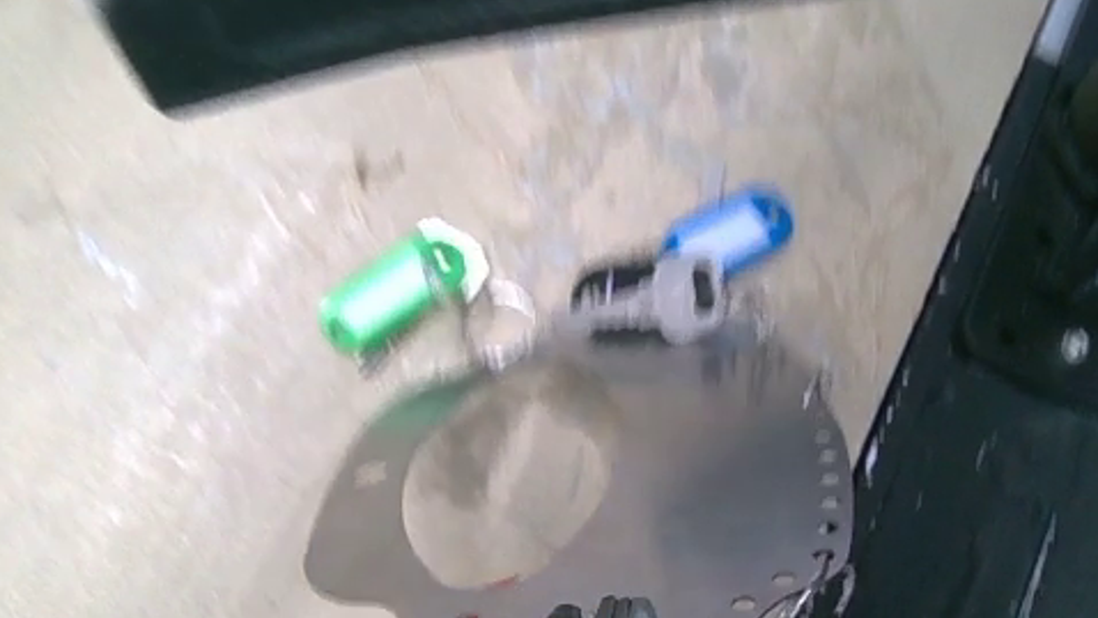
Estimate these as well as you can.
Which way would a fan aimed from the blue-tagged key at (754, 212) at the green-tagged key at (430, 272) push the air, right or left as seen by the camera?
=> Left.
After a pan to centre the blue-tagged key at (754, 212) that stops halfway, on which side of centre does the blue-tagged key at (754, 212) remain, right or left?
=> Right.
